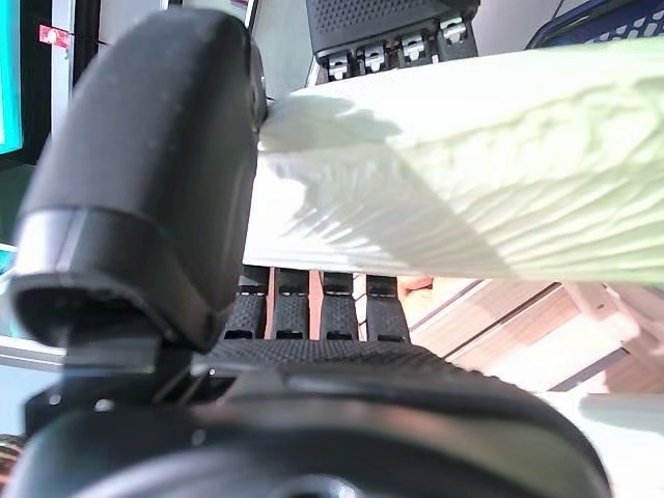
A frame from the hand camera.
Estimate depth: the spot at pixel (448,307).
around 39.9 centimetres

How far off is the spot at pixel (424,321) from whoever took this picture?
around 41.0 centimetres

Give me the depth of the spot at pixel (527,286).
around 38.5 centimetres

